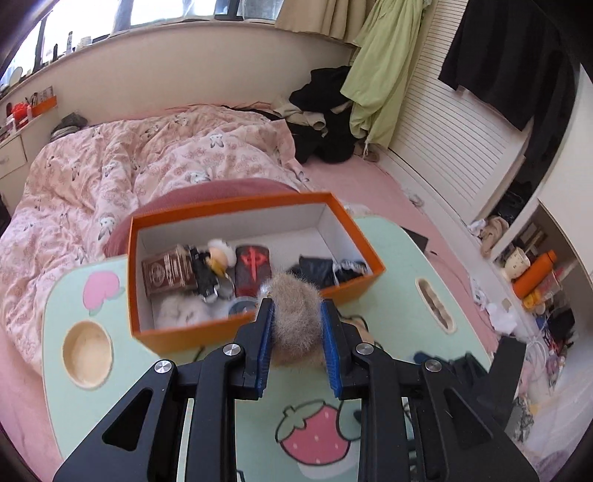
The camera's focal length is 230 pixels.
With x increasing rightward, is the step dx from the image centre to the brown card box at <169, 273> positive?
no
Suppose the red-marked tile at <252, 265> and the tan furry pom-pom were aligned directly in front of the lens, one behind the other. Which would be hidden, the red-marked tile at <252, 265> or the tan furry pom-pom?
the red-marked tile
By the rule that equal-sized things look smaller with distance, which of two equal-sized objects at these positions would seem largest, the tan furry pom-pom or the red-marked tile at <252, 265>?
the tan furry pom-pom
